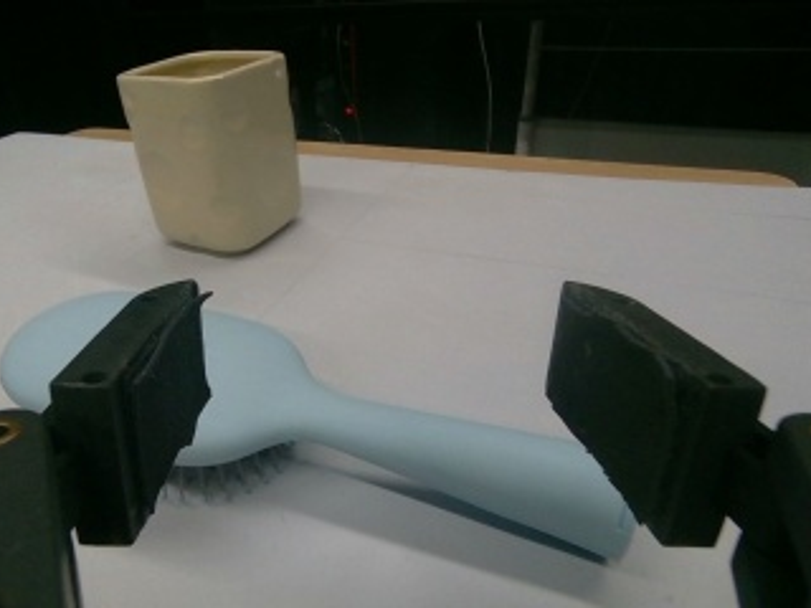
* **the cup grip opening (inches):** 3.7
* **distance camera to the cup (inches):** 11.9
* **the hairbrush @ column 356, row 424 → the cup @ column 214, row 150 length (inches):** 7.5
